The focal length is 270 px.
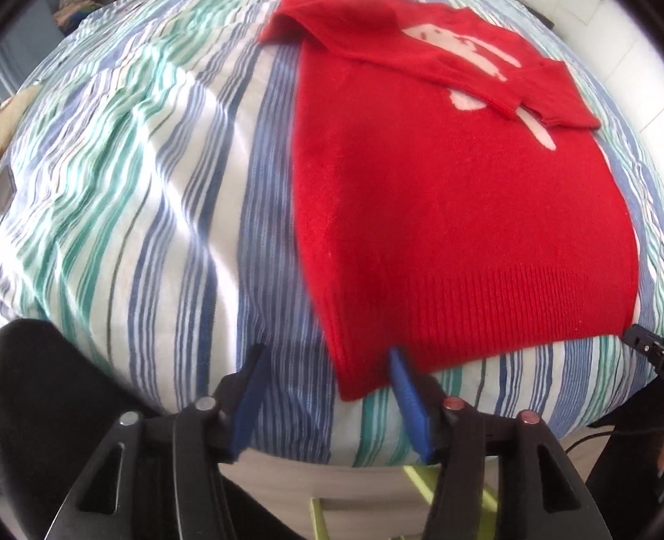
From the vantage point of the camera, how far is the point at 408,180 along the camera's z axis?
0.445 feet

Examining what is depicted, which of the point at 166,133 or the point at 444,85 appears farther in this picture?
the point at 444,85

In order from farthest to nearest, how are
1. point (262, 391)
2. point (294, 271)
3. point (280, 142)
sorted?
1. point (280, 142)
2. point (294, 271)
3. point (262, 391)

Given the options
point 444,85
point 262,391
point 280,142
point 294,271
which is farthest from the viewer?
point 444,85

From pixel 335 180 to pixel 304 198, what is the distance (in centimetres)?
1.9

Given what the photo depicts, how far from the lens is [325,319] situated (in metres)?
0.114

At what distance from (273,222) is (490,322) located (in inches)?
4.62

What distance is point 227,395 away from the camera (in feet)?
0.253

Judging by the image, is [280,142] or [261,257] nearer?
[261,257]

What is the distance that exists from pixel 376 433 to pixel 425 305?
2.53 inches

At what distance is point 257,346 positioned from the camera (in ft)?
0.347

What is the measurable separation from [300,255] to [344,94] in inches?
4.64

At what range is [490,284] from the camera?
0.400 feet

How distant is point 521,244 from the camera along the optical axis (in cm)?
12.8

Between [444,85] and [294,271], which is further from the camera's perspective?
[444,85]

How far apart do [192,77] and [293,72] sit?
85mm

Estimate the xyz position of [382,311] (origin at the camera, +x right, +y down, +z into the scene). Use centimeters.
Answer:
(2.2, 1.8, 11.6)

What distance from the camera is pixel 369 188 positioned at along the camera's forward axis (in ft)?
0.433

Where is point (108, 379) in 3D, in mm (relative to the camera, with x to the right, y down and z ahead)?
(-117, 56, 98)

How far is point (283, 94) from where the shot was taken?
154mm

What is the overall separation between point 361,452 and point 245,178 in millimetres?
152

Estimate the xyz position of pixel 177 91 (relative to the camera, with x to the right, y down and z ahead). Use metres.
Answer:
(-0.119, -0.141, 0.152)

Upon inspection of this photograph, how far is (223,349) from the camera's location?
0.353ft
